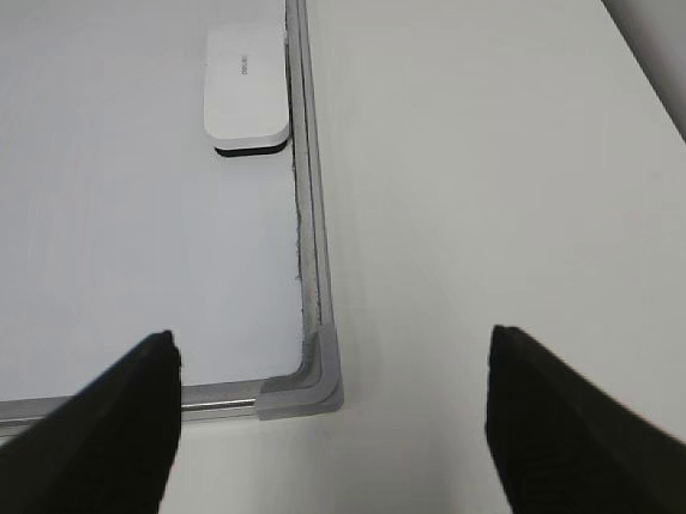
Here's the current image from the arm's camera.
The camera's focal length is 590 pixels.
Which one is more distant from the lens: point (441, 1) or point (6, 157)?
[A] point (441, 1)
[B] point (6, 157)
[A] point (441, 1)

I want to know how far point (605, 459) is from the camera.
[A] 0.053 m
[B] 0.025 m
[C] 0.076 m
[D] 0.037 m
[C] 0.076 m

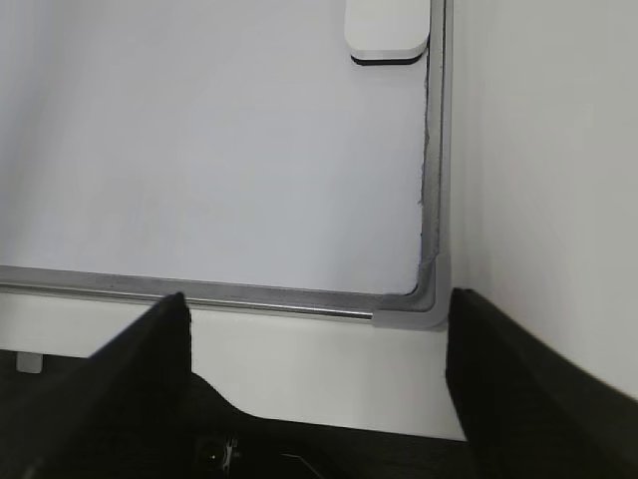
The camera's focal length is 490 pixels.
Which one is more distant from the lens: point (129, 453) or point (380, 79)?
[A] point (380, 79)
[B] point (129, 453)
[A] point (380, 79)

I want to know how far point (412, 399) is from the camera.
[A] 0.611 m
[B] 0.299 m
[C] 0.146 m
[B] 0.299 m

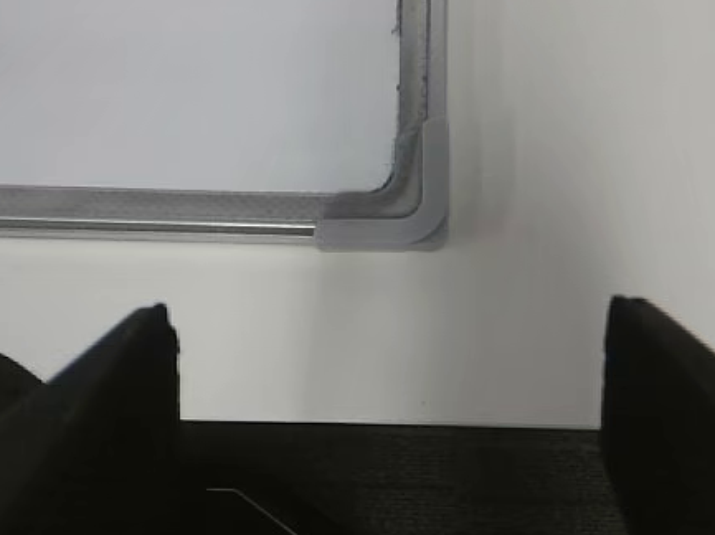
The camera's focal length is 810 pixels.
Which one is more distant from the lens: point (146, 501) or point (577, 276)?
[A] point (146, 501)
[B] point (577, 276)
[B] point (577, 276)

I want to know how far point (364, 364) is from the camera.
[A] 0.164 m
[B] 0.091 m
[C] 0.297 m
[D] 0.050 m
[C] 0.297 m

